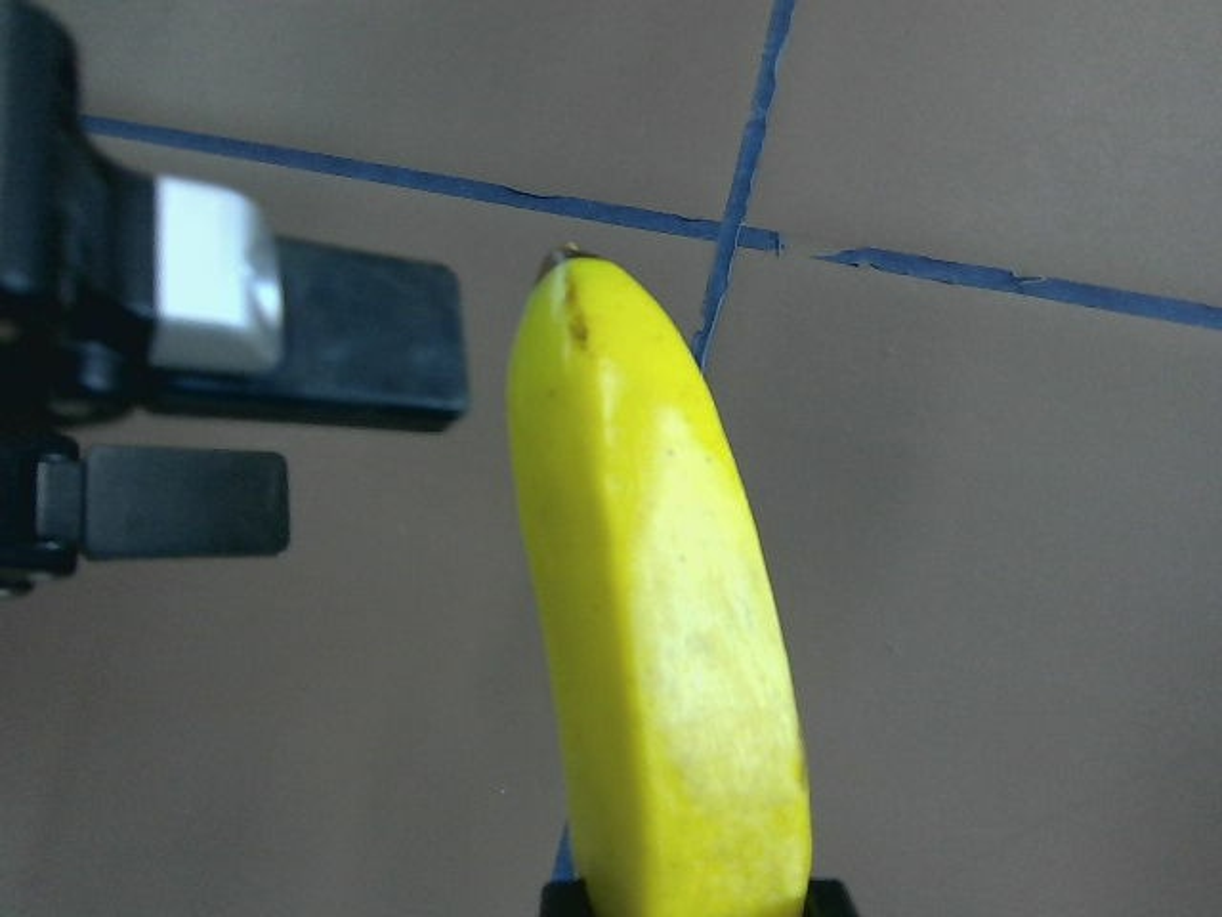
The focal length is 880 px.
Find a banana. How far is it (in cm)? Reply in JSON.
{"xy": [673, 688], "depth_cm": 12.1}
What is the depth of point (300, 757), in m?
0.40
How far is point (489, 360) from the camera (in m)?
0.42
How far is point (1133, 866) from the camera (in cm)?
33.6
